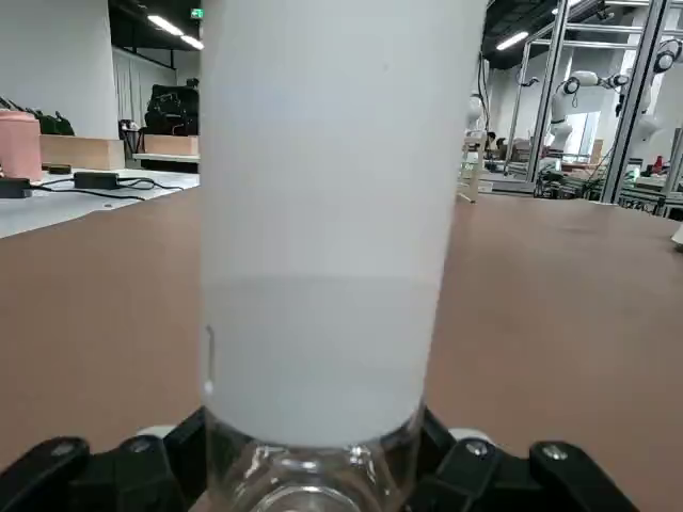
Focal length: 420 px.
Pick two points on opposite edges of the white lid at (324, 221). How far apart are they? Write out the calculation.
Real size ≈ 5.6 cm
Opposite edges: (201, 221), (449, 223)
Size in pixels = √((449 − 201)² + (223 − 221)²) = 248 px
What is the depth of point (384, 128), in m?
0.077
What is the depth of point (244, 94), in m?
0.078
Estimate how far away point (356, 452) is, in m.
0.099
